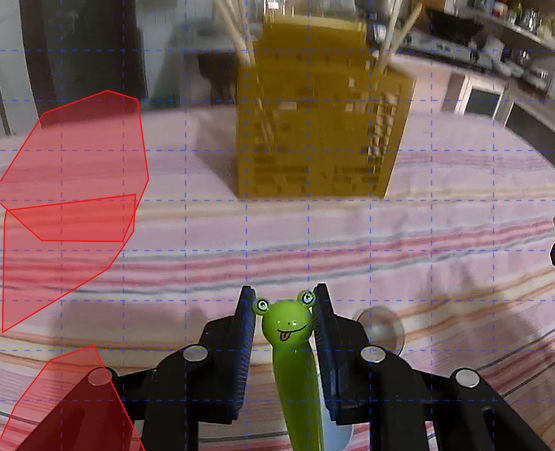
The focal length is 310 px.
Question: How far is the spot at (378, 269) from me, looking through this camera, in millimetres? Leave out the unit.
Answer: 241

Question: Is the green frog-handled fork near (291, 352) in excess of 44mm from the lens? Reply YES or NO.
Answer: YES

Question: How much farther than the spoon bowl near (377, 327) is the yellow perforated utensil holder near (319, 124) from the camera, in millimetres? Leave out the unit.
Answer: 50

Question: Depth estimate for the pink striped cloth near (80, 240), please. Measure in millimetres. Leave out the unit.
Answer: 235

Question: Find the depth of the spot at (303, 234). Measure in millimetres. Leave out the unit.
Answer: 265

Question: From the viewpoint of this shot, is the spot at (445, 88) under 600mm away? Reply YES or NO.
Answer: NO

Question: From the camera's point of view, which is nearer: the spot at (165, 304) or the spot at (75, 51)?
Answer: spot at (165, 304)

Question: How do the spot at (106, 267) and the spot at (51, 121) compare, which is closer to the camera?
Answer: spot at (106, 267)

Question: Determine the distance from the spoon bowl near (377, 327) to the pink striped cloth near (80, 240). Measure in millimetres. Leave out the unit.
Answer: 250

